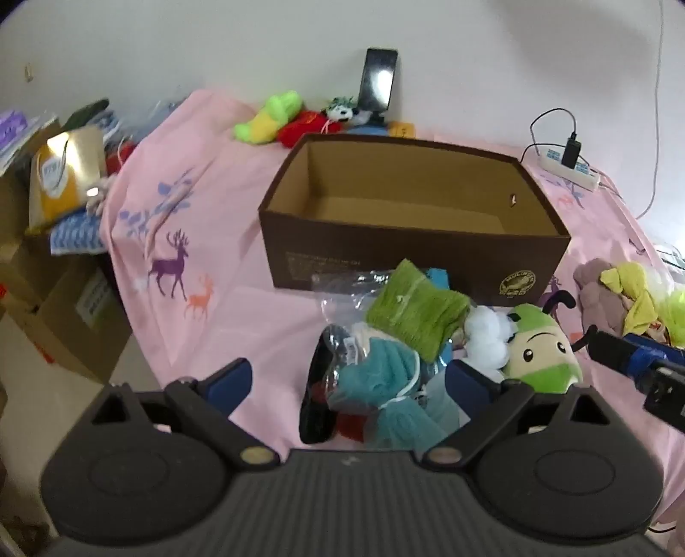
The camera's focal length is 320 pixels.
The spot at (349, 42) has a depth from the camera of 57.0 cm.
The spot at (296, 294) has a depth from the camera of 29.3 cm.
The spot at (331, 162) has a depth from the camera of 38.6 cm.
The spot at (130, 368) has a depth from the camera of 68.0 cm.
